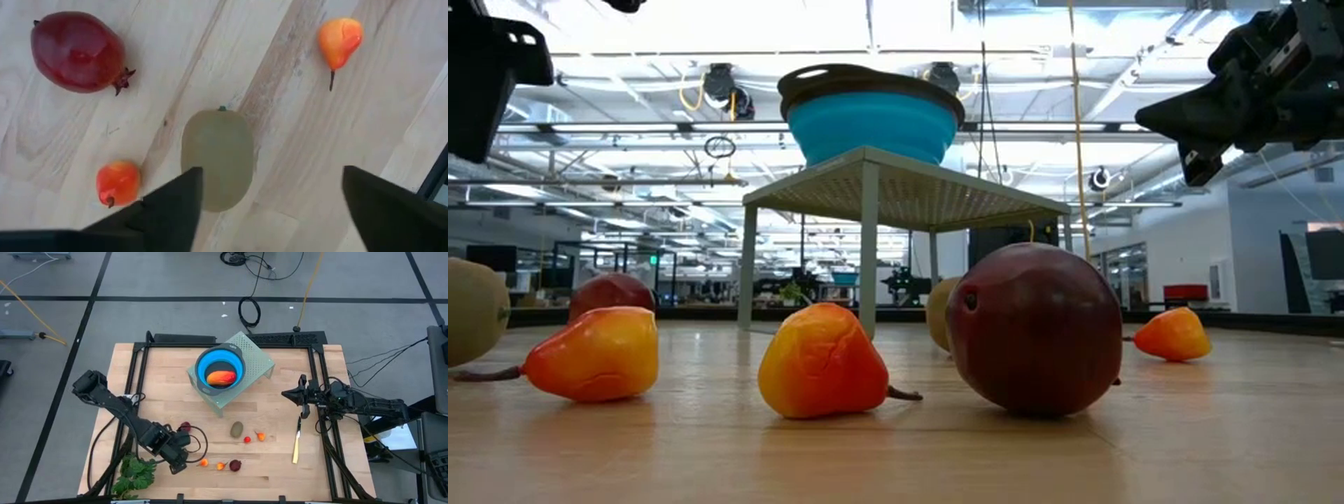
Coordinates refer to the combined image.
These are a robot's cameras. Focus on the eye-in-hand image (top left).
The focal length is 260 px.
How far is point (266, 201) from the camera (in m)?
0.218
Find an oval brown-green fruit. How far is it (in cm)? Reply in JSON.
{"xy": [216, 157], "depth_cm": 15.8}
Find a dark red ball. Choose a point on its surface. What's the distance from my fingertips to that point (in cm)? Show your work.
Where the fingertips would meet: at (271, 175), depth ~ 11.0 cm
Dark red ball: at (77, 51), depth ~ 14.0 cm
Ahead = object depth - fingertip depth = 14.0 - 11.0 = 3.0 cm
Right of the fingertips ~ -10.2 cm
Down from the fingertips ~ -6.2 cm
Straight-line distance = sqrt(ahead**2 + right**2 + down**2) = sqrt(3.0**2 + (-10.2)**2 + (-6.2)**2) = 12.3 cm
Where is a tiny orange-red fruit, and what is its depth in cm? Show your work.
Location: (117, 182)
Edges: (96, 184), (139, 184)
Apparent span = 139 - 96 = 43 px
Actual span ~ 2.8 cm
Depth = focal length * actual span / apparent span = 260 * 2.8 / 43 = 16.9 cm
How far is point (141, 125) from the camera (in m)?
0.192
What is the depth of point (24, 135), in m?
0.182
